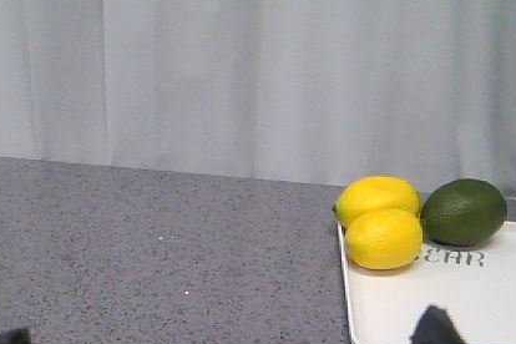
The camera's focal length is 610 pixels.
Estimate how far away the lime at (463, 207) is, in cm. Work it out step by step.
Real size ≈ 6.7 cm
Endpoints: (463, 178), (463, 246)
Size in the image = 246 - 178 = 68 px
Depth = focal length × real size / size in the image = 610 × 6.7 / 68 = 60.1 cm
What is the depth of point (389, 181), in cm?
61.4
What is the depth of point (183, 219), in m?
0.654
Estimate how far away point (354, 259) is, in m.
0.568
